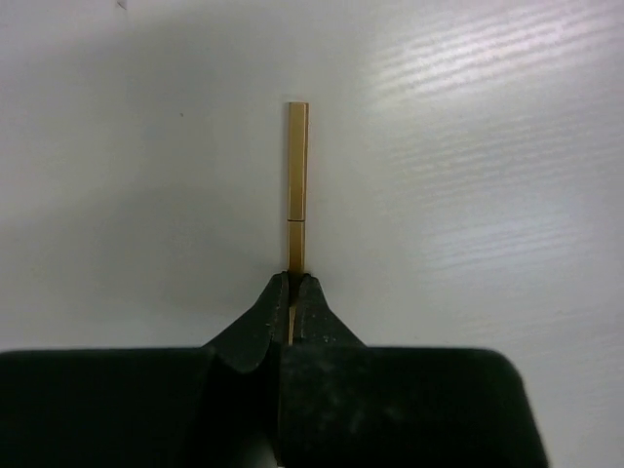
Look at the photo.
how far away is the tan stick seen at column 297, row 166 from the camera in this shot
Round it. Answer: The camera is 5 in from the tan stick seen at column 297, row 166.
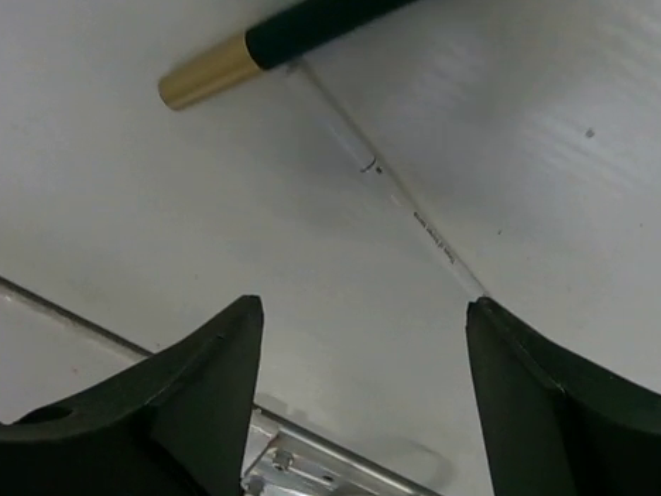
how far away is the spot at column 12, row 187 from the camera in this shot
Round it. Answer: The camera is 10 in from the spot at column 12, row 187.
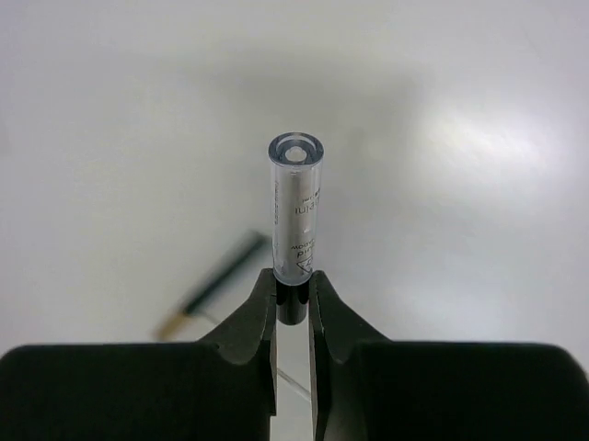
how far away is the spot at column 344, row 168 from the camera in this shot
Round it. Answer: The camera is 10 in from the spot at column 344, row 168.
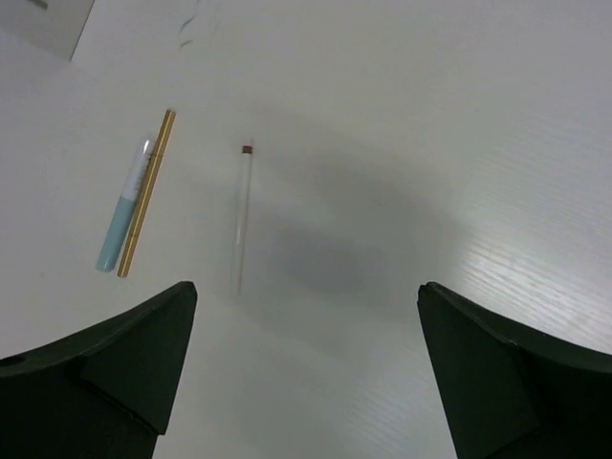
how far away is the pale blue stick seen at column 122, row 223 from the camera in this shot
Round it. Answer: The camera is 13 in from the pale blue stick seen at column 122, row 223.
